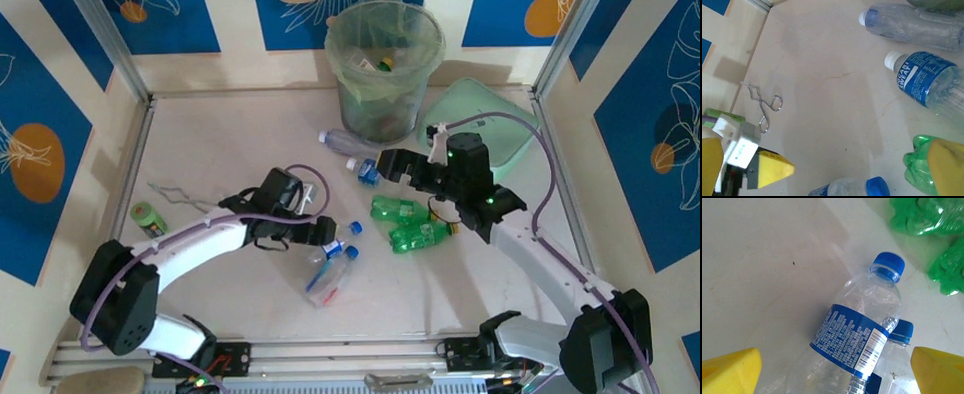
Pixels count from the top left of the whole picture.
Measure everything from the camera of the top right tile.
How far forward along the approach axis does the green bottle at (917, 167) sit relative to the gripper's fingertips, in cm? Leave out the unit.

8.3

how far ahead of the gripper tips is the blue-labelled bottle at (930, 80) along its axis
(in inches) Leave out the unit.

5.6

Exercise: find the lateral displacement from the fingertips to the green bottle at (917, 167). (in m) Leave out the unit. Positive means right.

0.098

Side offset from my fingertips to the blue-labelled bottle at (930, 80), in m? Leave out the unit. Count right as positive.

0.120

